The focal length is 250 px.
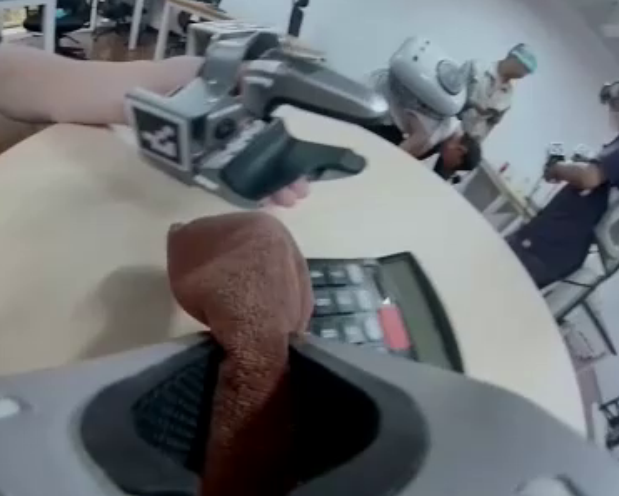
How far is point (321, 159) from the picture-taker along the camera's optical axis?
215mm

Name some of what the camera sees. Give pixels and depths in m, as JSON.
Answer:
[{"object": "calculator", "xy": [386, 308], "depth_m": 0.195}, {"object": "cloth", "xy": [244, 294], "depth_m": 0.090}]

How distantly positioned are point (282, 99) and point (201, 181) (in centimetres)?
9.5

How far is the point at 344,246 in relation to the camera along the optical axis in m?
0.269

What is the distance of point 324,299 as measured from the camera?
0.585 feet

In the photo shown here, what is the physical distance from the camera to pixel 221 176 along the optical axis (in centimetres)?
18.0

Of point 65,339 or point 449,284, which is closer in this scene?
point 65,339

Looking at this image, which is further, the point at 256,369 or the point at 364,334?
the point at 364,334

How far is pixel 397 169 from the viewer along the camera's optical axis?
50.7cm

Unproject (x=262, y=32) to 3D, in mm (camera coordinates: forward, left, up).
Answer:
(157, 31, 174)

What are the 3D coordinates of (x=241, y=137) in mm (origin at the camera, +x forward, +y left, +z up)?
(199, 58, 96)

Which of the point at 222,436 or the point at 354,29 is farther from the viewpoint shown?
the point at 354,29

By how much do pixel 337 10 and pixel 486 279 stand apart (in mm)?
3235

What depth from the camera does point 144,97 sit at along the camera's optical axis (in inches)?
4.84

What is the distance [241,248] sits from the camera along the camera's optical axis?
0.095m

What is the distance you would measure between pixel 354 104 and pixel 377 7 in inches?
125.78

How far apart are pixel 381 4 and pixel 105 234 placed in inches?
131.66

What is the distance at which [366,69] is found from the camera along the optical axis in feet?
8.202
